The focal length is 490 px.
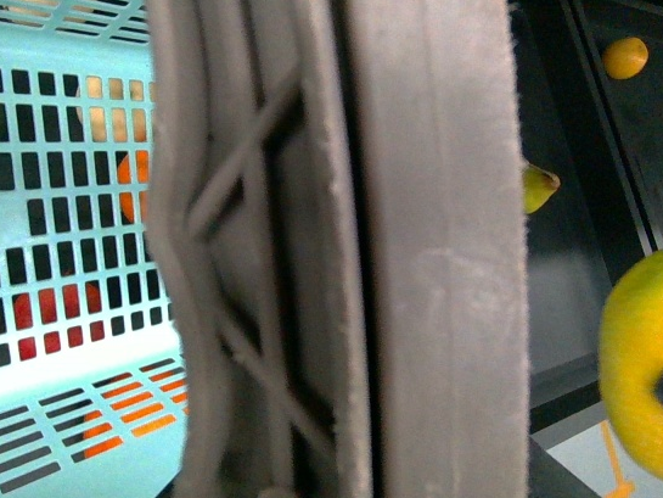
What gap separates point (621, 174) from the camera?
2.711 feet

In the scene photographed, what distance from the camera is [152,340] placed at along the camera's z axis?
32.1cm

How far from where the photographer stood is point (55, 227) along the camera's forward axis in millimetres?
284

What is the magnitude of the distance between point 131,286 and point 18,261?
6.8 cm

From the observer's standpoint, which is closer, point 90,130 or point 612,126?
point 90,130

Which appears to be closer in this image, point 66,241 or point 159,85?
point 159,85

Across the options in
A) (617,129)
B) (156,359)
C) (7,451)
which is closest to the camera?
(7,451)

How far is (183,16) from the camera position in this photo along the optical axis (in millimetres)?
71

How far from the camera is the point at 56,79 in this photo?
10.42 inches

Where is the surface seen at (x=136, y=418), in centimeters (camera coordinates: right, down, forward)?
(-11.1, 9.6, 27.3)

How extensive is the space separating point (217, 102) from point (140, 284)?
268 mm

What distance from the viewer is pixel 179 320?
0.260 ft

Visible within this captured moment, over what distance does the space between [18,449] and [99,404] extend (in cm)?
4.3

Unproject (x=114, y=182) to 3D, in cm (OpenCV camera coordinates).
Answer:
(-13.6, -4.2, 29.9)

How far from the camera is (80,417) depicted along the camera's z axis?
27.1 cm

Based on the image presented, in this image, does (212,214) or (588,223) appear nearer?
(212,214)

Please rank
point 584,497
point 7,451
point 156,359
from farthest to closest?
point 156,359, point 7,451, point 584,497

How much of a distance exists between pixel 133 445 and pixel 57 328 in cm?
8.7

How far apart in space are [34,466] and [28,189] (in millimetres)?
149

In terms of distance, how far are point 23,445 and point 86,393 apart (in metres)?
0.042

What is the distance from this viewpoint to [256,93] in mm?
68

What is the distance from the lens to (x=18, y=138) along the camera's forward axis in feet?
0.853

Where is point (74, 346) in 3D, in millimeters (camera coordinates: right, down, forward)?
(-158, 60, 295)
